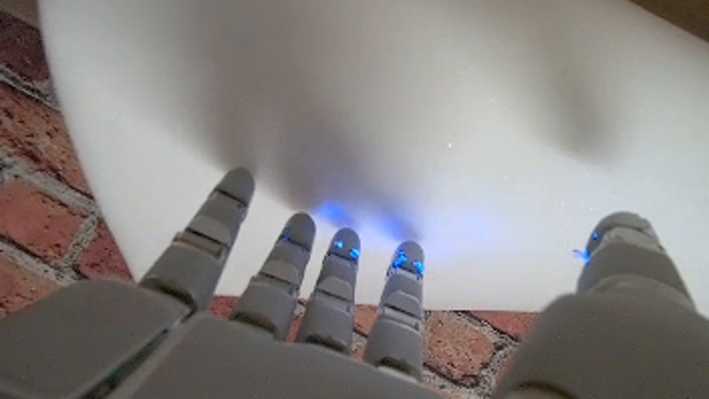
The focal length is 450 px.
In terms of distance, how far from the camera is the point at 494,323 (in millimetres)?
491

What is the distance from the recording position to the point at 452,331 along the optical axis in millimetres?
483

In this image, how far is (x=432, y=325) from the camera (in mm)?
482

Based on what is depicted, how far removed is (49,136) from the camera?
468 millimetres

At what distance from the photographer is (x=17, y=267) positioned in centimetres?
43.7

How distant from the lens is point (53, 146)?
0.467m
